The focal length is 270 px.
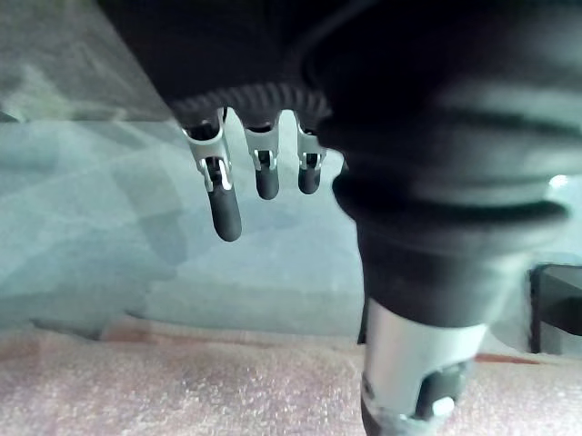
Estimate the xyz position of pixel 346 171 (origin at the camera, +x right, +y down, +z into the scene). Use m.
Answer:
(0.013, -0.015, 0.073)

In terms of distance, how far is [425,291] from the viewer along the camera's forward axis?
65mm

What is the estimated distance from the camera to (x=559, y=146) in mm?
47

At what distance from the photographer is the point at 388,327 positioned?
7.5 centimetres

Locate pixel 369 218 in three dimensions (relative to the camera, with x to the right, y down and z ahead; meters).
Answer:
(0.017, -0.002, 0.064)

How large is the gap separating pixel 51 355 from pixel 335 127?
0.214 m

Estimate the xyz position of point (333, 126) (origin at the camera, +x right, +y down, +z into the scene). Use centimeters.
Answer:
(0.8, -2.3, 6.3)

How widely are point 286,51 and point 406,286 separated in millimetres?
60

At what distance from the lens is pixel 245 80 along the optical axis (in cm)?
7.4

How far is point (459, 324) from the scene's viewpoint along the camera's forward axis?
0.066m

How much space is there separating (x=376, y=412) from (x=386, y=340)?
35 millimetres

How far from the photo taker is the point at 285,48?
60 millimetres

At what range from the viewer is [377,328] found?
7.9cm

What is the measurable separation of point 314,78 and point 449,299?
0.058 meters

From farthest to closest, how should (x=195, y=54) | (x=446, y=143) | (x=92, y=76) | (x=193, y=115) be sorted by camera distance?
(x=92, y=76), (x=193, y=115), (x=195, y=54), (x=446, y=143)

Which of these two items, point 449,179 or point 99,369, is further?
point 99,369

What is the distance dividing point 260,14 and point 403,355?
0.292 ft

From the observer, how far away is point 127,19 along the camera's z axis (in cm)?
6.3

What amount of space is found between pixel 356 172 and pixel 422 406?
0.232ft

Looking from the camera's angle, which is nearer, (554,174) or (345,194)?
(554,174)

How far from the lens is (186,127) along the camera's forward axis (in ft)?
0.385

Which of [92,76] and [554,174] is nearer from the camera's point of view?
[554,174]

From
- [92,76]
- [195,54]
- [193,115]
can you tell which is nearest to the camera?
[195,54]
